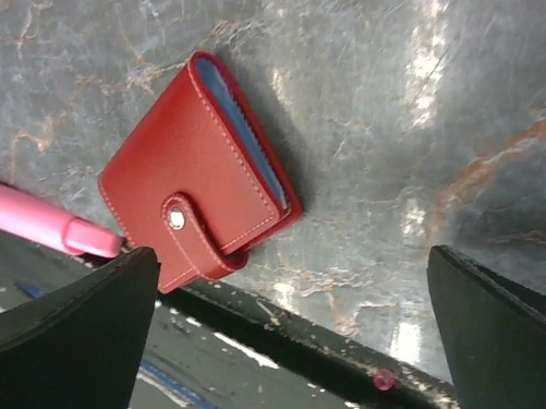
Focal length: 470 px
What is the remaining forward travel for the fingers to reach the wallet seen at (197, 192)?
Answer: 4.8 cm
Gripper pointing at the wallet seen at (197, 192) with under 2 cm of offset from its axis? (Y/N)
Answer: N
